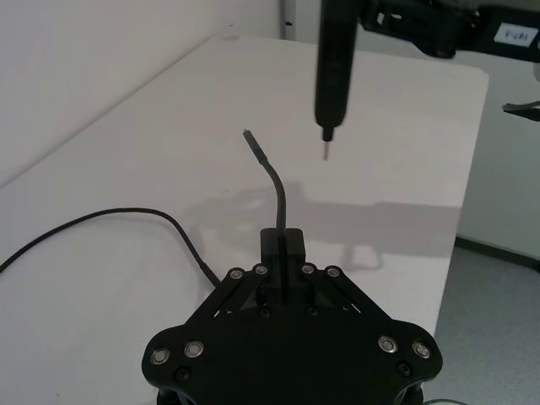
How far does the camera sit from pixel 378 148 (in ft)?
1.383

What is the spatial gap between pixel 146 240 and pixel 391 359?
293 mm

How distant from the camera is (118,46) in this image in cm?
50.7

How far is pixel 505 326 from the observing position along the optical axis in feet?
3.072

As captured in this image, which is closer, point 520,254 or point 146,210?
point 146,210

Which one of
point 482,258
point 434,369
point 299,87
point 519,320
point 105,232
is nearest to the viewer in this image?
point 434,369

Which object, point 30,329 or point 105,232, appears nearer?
point 30,329

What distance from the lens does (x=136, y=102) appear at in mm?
545

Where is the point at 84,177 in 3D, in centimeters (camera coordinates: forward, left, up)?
(41.3, 23.1, 3.3)

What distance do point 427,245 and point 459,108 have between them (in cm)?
26.6

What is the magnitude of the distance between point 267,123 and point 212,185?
0.476ft

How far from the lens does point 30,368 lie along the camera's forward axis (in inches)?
10.02

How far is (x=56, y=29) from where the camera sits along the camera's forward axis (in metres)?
0.408

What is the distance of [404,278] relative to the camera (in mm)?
291

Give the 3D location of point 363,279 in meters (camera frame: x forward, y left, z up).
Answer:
(0.294, -0.084, -0.067)

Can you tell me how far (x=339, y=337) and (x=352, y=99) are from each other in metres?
0.469

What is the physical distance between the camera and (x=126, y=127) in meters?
0.491

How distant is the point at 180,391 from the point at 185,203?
29.8cm

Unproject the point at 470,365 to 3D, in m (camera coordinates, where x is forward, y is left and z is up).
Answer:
(0.862, -0.528, -0.425)

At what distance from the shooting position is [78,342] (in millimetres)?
269

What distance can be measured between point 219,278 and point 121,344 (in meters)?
0.095

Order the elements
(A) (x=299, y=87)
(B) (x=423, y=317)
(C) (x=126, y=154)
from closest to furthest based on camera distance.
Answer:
(B) (x=423, y=317) < (C) (x=126, y=154) < (A) (x=299, y=87)

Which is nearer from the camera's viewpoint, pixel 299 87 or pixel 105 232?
pixel 105 232
